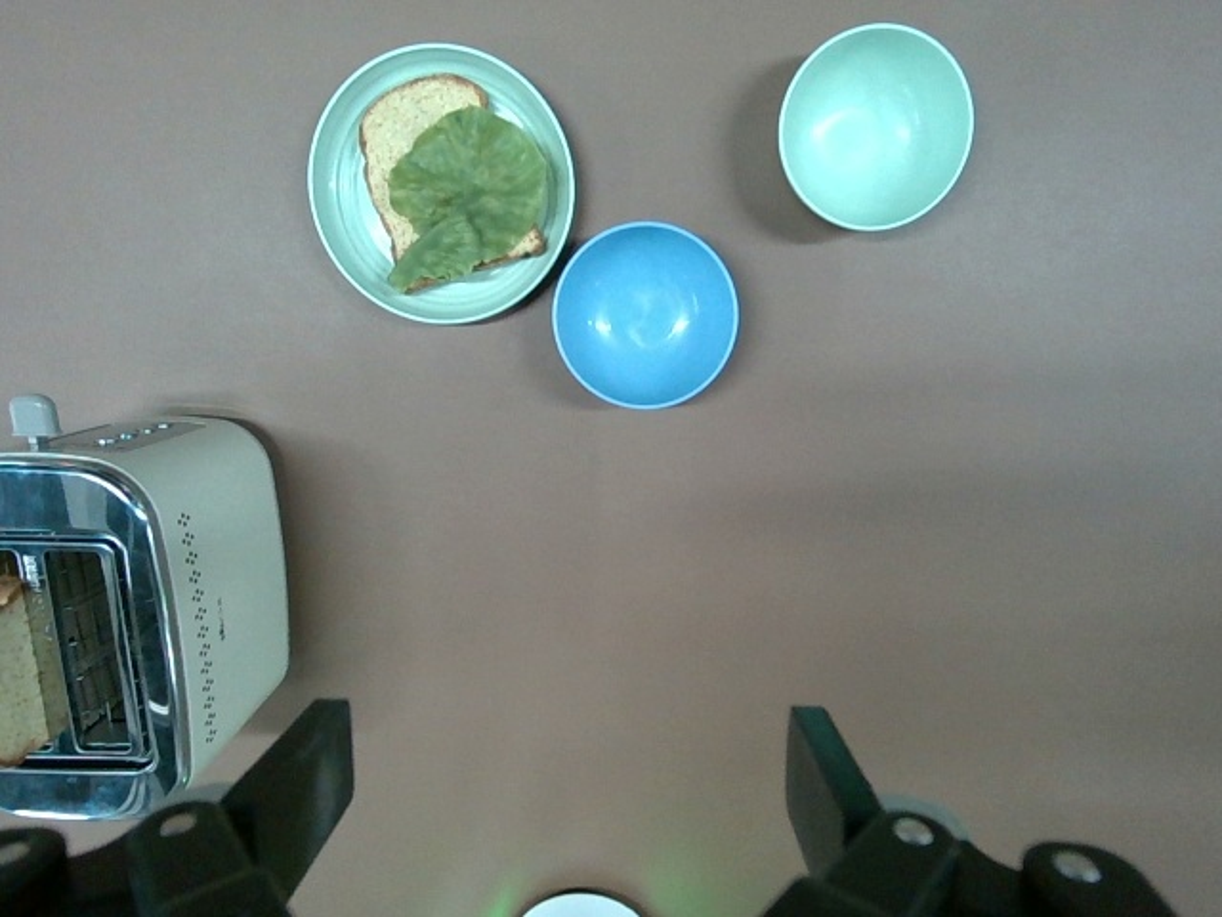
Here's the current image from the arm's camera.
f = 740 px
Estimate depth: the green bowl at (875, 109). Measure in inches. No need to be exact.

21

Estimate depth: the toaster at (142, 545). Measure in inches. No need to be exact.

18

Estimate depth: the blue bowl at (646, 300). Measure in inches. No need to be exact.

23

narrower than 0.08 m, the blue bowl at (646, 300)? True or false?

false

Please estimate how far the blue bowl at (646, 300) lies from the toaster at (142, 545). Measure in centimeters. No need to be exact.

38

